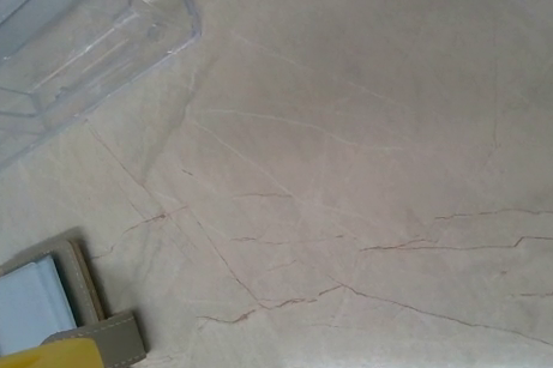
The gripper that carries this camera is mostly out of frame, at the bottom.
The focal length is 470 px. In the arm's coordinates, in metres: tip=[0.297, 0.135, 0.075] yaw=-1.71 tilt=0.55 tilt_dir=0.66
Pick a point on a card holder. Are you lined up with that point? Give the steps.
Card holder: at (116, 337)
Spot straight below the gripper: (417, 274)
Gap right in the picture ~ -0.126 m
Gap up in the picture ~ -0.037 m
Picture right, in the arm's axes = (cos(yaw), sin(yaw)) = (cos(-1.71), sin(-1.71)) = (-0.139, -0.990)
Picture up, in the arm's axes = (-sin(yaw), cos(yaw)) = (0.990, -0.139)
Move = gap right * picture right + gap up * picture up = -0.126 * (-0.139, -0.990) + (-0.037) * (0.990, -0.139) = (-0.019, 0.130) m
New position = tip + move = (0.297, 0.135) + (-0.019, 0.130) = (0.278, 0.265) m
Length of the move = sqrt((-0.019)**2 + 0.130**2) = 0.131 m
Lined up (within 0.02 m)? 0.131 >= 0.02, so no
